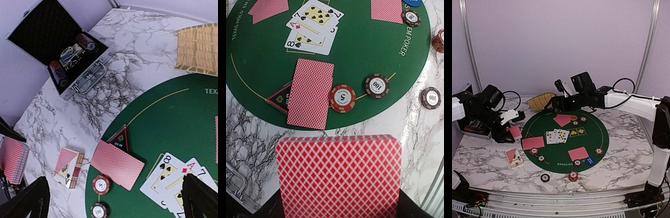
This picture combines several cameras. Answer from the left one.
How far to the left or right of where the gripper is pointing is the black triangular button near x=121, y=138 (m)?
Right: 0.013 metres.

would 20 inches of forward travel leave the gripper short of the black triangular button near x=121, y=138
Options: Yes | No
No

